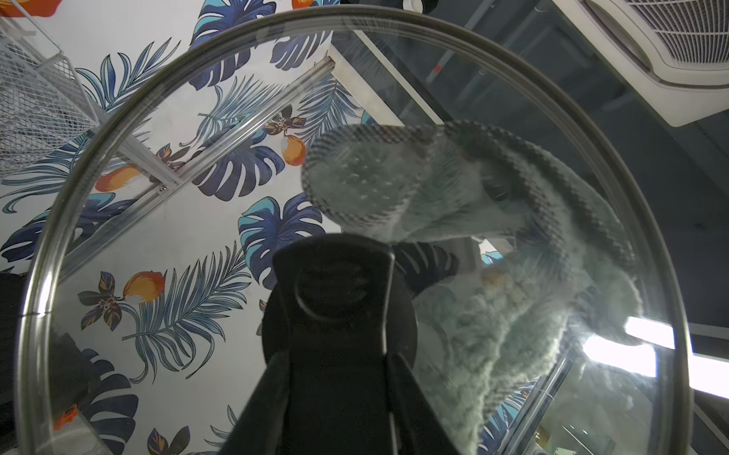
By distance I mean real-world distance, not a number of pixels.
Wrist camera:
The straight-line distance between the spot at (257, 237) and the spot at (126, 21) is 19.1 in.
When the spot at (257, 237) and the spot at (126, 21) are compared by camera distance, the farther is the spot at (257, 237).
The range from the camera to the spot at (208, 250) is 27.1 in.
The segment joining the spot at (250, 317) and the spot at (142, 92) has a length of 25.7 in.
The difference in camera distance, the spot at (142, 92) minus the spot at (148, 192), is -20.5 in.
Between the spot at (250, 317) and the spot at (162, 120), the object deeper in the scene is the spot at (250, 317).
